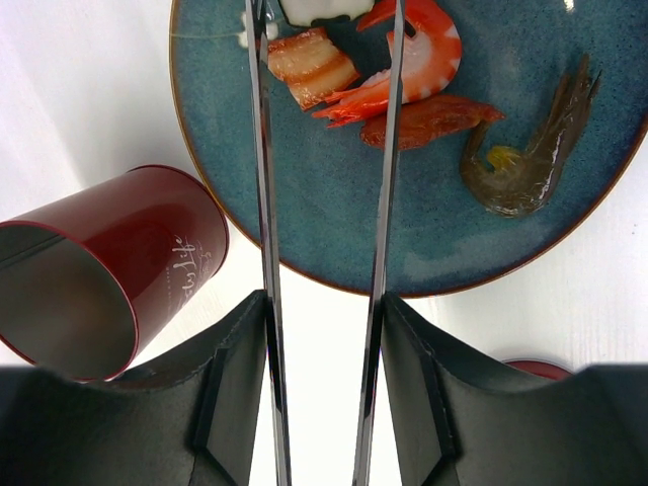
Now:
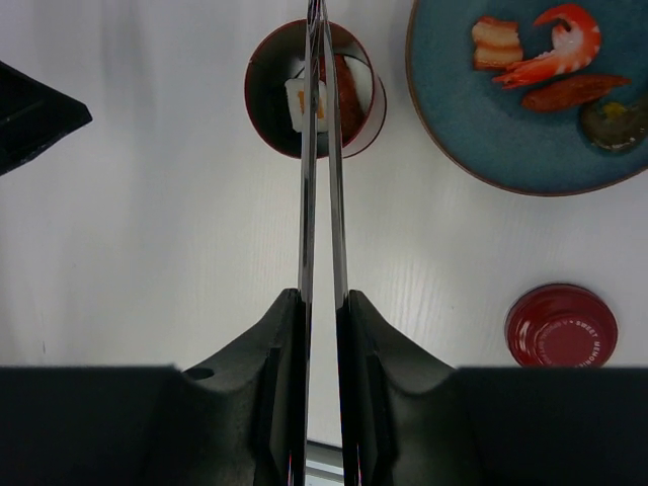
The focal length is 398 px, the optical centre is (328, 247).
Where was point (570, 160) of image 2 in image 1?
[464, 234]
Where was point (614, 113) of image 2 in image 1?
[504, 162]
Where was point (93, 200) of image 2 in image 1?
out of view
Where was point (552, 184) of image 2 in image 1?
[447, 275]
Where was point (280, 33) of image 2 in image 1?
out of view
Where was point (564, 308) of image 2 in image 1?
hidden
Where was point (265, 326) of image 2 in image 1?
on the gripper
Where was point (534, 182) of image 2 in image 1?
[422, 278]
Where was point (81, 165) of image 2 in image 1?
out of view
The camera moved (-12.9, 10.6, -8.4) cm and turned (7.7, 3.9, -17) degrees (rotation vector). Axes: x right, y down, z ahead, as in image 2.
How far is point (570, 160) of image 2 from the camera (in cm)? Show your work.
Same point in image 1: (464, 234)
Lens distortion: small
Without the rotation = (464, 234) rotated by (-7.7, -3.9, 17) degrees = (426, 323)
Shift in y = 323 - 160 = 163 px
Pixels from centre = 323 - 247 = 76 px
Depth = (focal length × move down - pixels from centre × move ahead) / shift = (398 × 10.6 - 76 × (-8.4)) / 163 = (4218.8 - (-638.4)) / 163 = 4857.2 / 163 = 29.8 cm
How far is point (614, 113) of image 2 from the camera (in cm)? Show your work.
Same point in image 1: (504, 162)
Lens distortion: small
Without the rotation = (504, 162) rotated by (-7.7, -3.9, 17) degrees = (480, 266)
Shift in y = 266 - 113 = 153 px
Pixels from centre = 266 - 247 = 19 px
Depth = (focal length × move down - pixels from centre × move ahead) / shift = (398 × 10.6 - 19 × (-8.4)) / 153 = (4218.8 - (-159.6)) / 153 = 4378.4 / 153 = 28.6 cm
